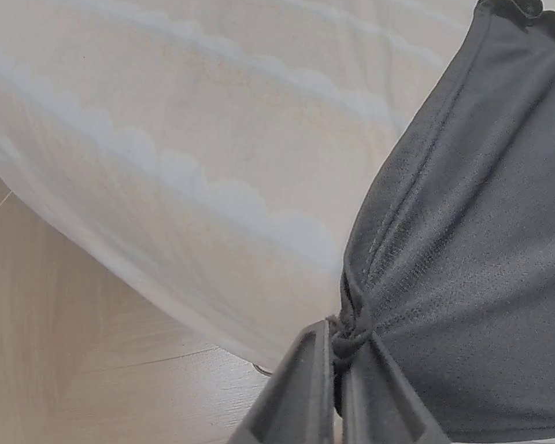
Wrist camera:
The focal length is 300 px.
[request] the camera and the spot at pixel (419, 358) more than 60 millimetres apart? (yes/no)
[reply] Yes
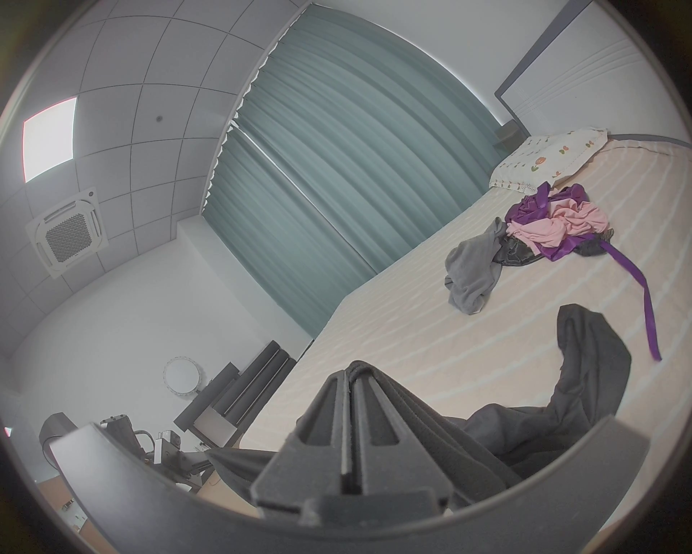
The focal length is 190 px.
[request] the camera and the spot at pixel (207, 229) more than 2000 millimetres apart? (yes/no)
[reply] Yes
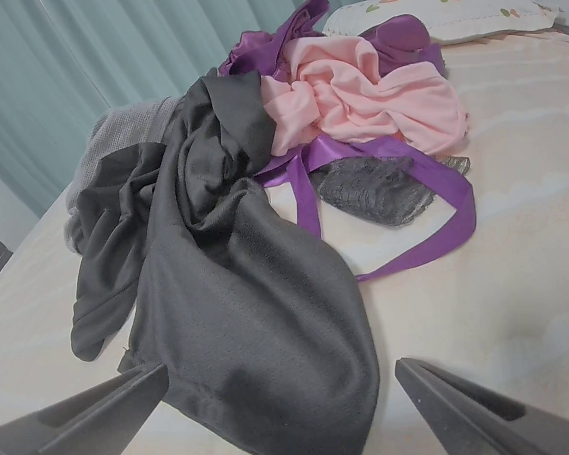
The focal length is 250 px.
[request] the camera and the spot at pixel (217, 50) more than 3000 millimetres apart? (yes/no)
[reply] No
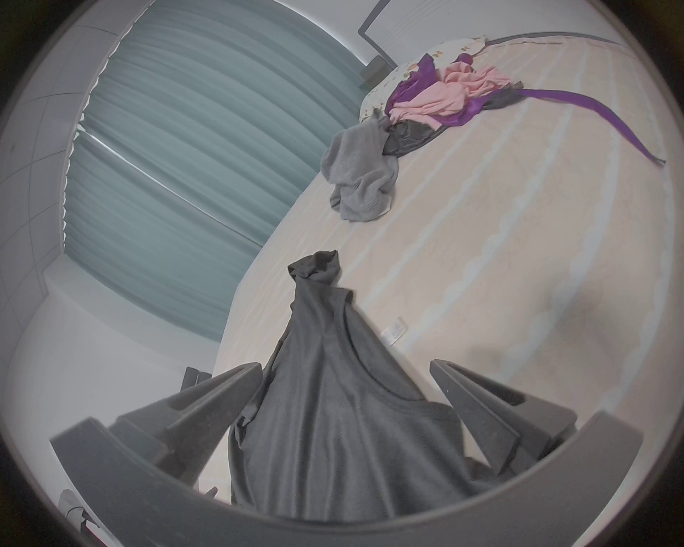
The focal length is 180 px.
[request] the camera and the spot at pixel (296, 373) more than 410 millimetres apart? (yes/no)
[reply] No
